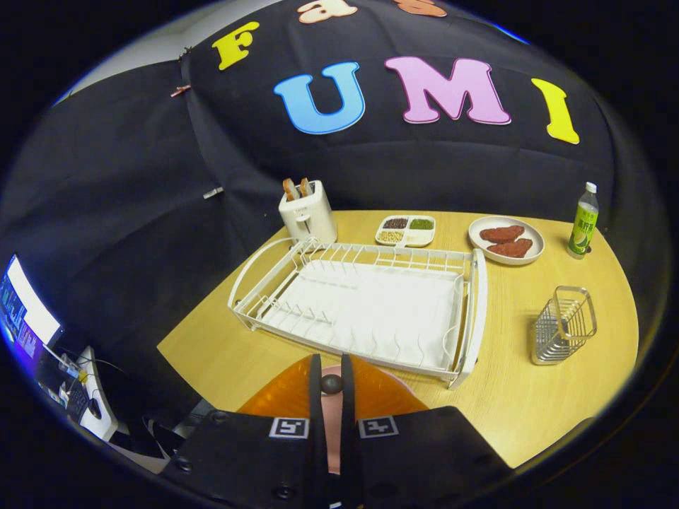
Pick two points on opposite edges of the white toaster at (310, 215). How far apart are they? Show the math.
Physical span: about 12.4 cm
Edge pixels: (285, 225), (330, 208)
Apparent span = sqrt((330 - 285)^2 + (225 - 208)^2) = 48 px
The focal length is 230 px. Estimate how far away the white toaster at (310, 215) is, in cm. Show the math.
Depth = focal length * physical span / apparent span = 230 * 12.4 / 48 = 59.4 cm
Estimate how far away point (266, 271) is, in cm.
61.6
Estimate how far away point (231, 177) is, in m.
0.910
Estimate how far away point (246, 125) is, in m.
0.729
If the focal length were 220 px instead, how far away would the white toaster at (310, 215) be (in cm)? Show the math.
Depth = focal length * physical span / apparent span = 220 * 12.4 / 48 = 56.8 cm
